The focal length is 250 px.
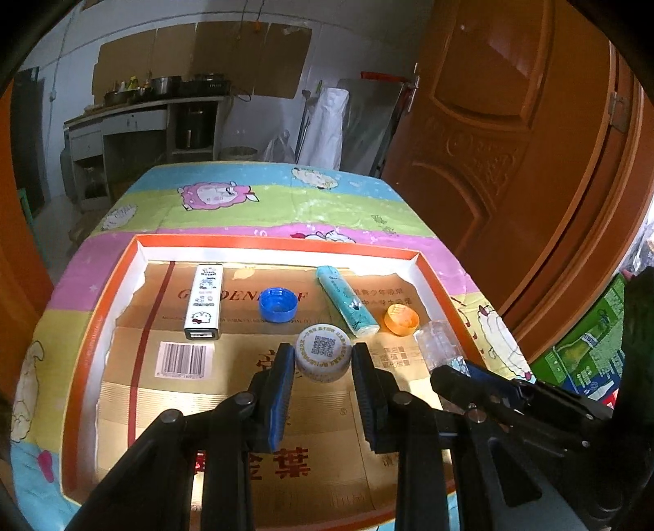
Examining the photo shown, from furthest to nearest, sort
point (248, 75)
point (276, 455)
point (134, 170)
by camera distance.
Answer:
1. point (248, 75)
2. point (134, 170)
3. point (276, 455)

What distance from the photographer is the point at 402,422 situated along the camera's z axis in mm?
69

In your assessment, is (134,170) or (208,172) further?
(134,170)

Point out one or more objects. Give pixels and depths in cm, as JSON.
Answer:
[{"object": "orange cap", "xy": [401, 319], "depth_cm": 21.0}, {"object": "brown wooden door", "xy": [510, 143], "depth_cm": 42.1}, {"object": "white cartoon-printed lighter", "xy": [202, 302], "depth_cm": 17.4}, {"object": "blue cap", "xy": [278, 304], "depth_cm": 19.9}, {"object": "teal lighter", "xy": [346, 300], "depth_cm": 21.1}, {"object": "white cap", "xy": [323, 358], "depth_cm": 11.9}]

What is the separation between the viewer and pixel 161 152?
1.22 m

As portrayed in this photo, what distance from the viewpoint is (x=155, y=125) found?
102.7 centimetres

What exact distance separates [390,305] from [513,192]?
0.52 m

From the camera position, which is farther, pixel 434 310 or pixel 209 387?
pixel 434 310

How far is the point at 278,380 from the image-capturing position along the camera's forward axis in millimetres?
89

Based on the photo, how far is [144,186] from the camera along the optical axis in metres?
0.33

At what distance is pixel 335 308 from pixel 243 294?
8.1 centimetres

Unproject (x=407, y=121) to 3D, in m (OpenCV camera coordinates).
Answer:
(0.350, -0.692, 0.852)

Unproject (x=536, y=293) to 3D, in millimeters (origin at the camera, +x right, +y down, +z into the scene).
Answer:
(501, 20, 438)

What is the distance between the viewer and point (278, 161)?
1.18 meters

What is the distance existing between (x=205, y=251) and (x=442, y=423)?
8.93 inches

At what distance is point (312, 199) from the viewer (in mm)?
381

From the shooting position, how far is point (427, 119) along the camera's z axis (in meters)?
0.73

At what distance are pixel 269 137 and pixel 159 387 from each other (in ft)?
6.71
